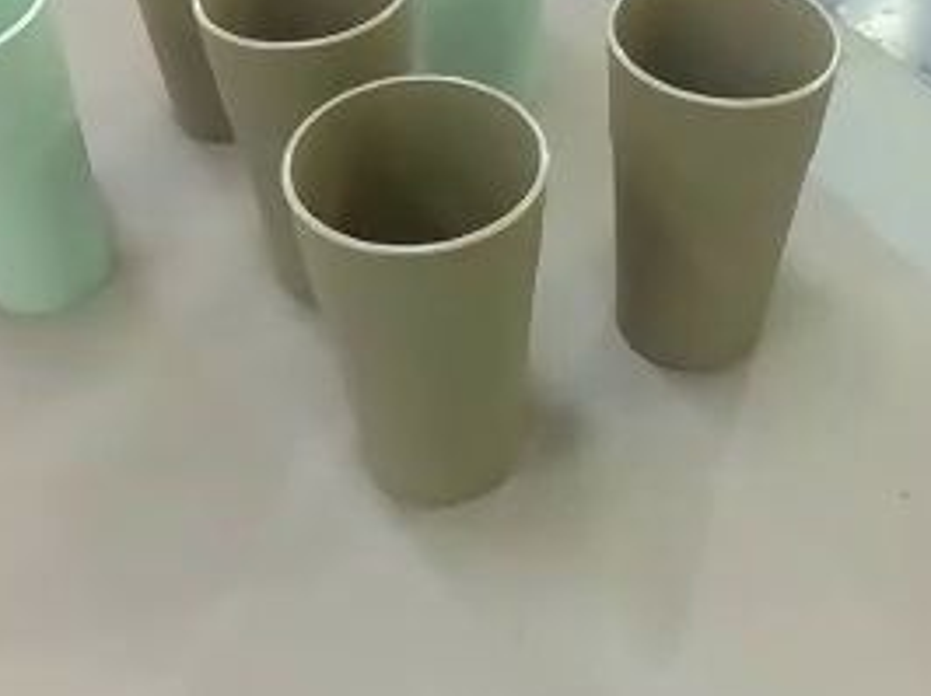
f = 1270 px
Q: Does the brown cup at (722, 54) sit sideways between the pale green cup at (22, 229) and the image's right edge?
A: yes
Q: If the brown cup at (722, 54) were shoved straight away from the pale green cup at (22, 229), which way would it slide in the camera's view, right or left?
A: right
